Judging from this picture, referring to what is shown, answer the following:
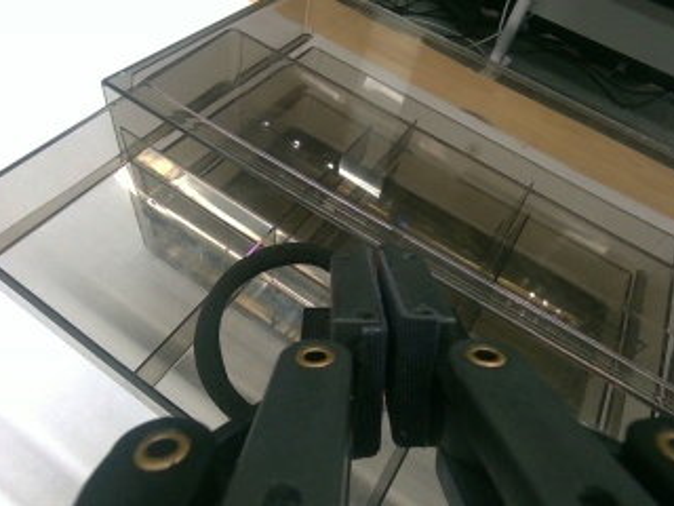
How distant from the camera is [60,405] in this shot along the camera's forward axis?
188mm

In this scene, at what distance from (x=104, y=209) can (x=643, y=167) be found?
267mm

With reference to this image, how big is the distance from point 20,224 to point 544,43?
2.13m

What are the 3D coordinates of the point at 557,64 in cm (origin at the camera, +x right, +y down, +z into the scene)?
(86.8, -74.5, 182.1)

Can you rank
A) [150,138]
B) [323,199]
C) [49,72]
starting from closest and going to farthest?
[323,199]
[150,138]
[49,72]

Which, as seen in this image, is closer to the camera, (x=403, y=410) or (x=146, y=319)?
(x=403, y=410)

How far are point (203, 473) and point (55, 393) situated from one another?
0.581 feet

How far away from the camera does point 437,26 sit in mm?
1833

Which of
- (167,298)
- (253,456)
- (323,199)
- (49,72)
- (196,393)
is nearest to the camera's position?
(253,456)

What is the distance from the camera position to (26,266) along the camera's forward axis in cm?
22.1

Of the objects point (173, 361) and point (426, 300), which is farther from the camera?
point (173, 361)

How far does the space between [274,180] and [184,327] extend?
0.11 m

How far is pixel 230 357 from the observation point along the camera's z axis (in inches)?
8.40

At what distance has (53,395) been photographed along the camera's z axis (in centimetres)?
19.0

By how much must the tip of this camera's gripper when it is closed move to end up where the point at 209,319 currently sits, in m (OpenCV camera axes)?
(-0.039, 0.011, 0.007)

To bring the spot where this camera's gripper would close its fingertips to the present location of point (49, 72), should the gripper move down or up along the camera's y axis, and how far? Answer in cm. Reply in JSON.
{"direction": "up", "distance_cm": 13.0}

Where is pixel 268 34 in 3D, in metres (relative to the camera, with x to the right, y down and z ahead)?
(-0.032, -0.103, 0.215)

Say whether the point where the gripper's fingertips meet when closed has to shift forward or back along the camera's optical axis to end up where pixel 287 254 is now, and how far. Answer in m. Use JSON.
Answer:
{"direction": "forward", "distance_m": 0.019}

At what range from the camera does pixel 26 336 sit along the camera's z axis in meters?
0.20

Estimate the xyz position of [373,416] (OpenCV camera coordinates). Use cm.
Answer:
(0.6, 2.7, 7.6)

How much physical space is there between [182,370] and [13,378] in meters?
0.07

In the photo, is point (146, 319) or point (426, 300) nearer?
point (426, 300)

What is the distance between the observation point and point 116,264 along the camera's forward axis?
9.09 inches

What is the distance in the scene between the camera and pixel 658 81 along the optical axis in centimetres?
176.0

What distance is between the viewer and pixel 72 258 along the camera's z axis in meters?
0.23

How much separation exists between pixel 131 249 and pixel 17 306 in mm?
57

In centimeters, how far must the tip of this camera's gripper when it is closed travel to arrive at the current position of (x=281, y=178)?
5.2
